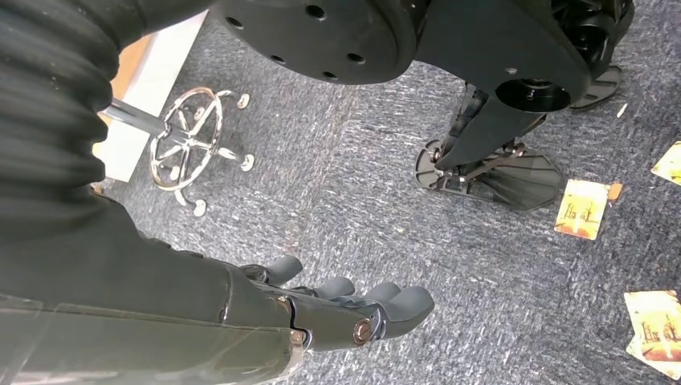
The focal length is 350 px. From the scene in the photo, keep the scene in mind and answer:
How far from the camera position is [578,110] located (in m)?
0.57

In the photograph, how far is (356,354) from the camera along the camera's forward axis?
0.69 metres

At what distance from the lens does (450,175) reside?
63.0 centimetres
